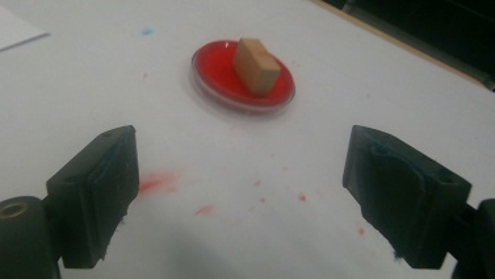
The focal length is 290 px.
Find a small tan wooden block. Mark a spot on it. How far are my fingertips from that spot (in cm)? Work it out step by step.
Where the fingertips would meet: pixel (241, 150), depth ≈ 11.2 cm
Small tan wooden block: pixel (256, 66), depth ≈ 18.0 cm
Forward = object depth − fingertip depth = 18.0 − 11.2 = 6.8 cm
Right of the fingertips ≈ 1.5 cm
Down from the fingertips ≈ -4.9 cm
Straight-line distance = √(forward² + right² + down²) = √(6.8² + 1.5² + (-4.9)²) = 8.5 cm
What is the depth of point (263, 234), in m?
0.144
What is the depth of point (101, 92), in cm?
18.0
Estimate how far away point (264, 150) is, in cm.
18.4
